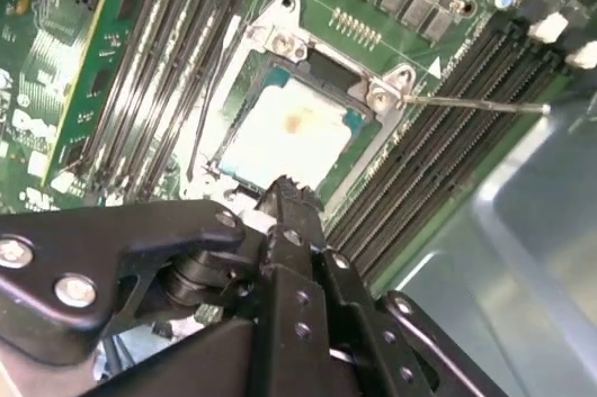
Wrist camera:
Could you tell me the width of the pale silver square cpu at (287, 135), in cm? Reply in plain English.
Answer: I'd estimate 4.3cm.
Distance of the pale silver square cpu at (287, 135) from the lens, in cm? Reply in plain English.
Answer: I'd estimate 19.1cm.
